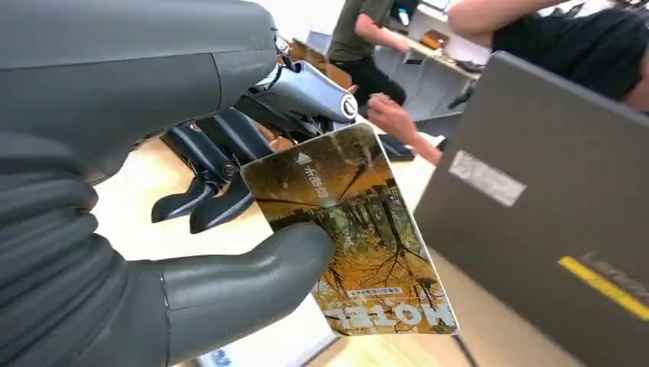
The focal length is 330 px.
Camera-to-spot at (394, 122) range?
71.9 cm
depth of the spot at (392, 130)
72.1 cm
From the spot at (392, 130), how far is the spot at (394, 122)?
1.7 cm
